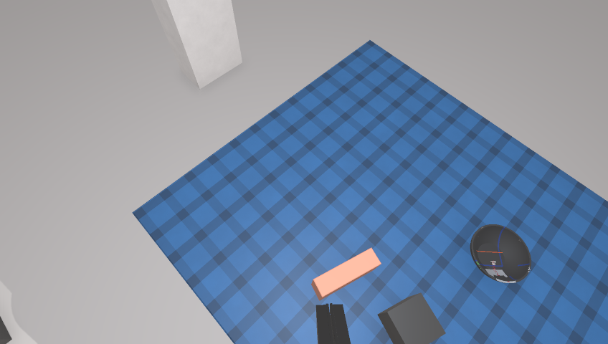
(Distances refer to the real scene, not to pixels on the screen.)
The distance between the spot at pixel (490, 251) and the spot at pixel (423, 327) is 178 mm.
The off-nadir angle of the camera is 27°.
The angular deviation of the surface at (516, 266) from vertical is 42°.
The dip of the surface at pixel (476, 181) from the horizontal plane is 0°.
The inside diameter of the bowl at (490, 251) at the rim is 79 mm.
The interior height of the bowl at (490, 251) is 25 mm.
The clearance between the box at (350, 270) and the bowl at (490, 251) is 137 mm.
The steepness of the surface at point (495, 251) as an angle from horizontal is 0°.
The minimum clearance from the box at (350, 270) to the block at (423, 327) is 52 mm.
